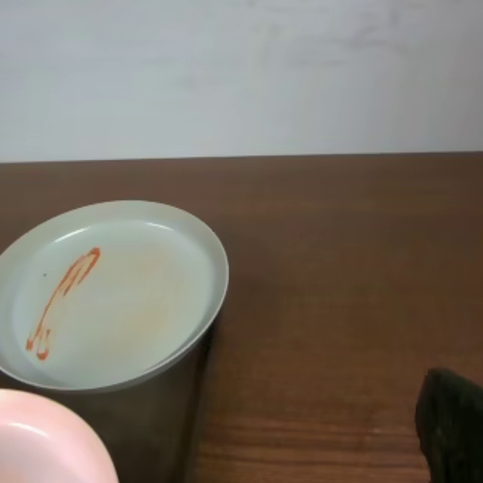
To center the brown tray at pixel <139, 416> on the gripper's axis, what sideways and vertical motion is required? In mm, please. Slide 27 millimetres left and 160 millimetres down.
Looking at this frame, should the TCP go left to align with the white plate at pixel <120, 265>? Write 1 for yes and 0 for no. 1
Along the approach vector, what's the offset from the TCP to the brown tray? In mm, please. 140 millimetres along the approach axis.
How far ahead of the fingertips, along the gripper's axis, is the white plate at pixel <120, 265>? In mm, please. 281 millimetres ahead.
